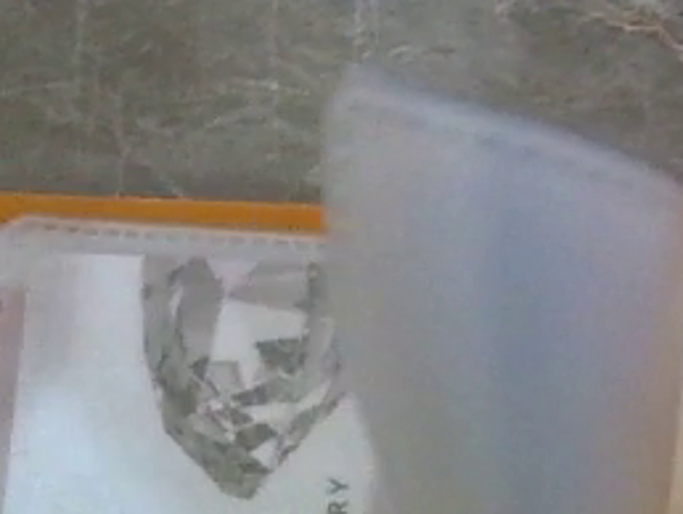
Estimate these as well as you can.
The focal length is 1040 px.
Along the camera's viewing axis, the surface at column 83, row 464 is 0.11 meters out.
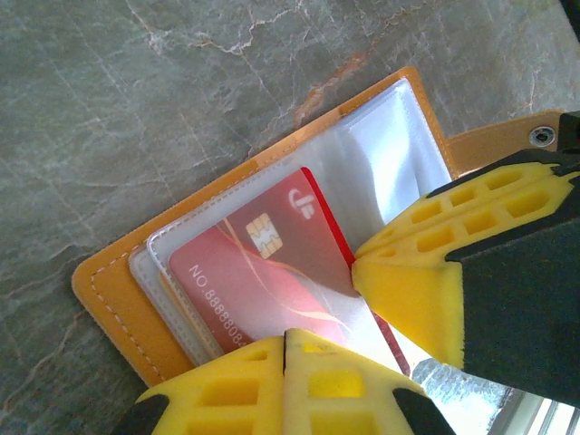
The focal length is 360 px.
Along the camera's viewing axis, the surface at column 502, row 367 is 0.09 meters out.
